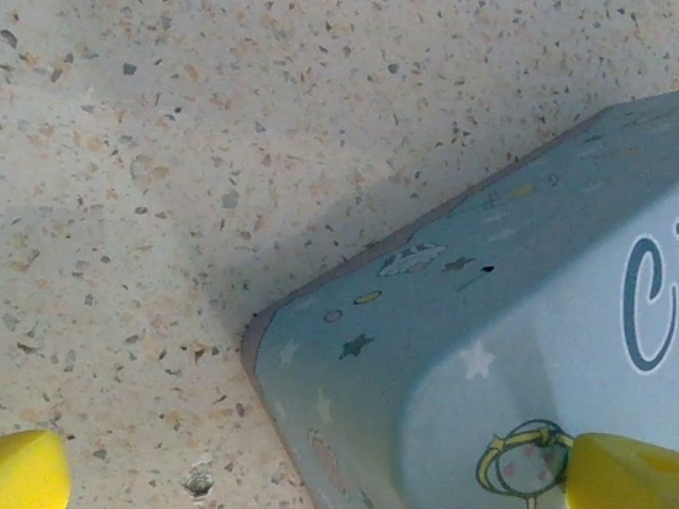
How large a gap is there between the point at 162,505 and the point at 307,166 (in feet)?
0.307

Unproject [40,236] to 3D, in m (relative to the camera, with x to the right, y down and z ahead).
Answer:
(-0.067, -0.004, 0.123)

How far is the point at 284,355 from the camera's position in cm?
12.1

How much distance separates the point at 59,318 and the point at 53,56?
5.9 centimetres

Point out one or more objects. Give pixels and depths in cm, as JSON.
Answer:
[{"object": "tin", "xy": [526, 328], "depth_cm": 9.1}]

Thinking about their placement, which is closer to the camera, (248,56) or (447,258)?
(447,258)

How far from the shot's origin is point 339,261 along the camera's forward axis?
0.519ft

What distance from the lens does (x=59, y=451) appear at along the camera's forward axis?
0.297 ft

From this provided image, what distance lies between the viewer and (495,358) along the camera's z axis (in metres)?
0.088

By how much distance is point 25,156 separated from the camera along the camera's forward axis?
0.121 meters

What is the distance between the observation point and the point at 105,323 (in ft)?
0.425

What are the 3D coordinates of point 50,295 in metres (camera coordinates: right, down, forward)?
(-0.065, 0.009, 0.124)

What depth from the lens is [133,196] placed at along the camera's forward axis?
5.20 inches

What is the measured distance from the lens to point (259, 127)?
0.480 ft

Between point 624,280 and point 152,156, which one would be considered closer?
point 624,280

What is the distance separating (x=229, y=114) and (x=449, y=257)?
0.065m

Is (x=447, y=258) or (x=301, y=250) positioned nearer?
(x=447, y=258)

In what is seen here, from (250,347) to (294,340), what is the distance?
2.3cm
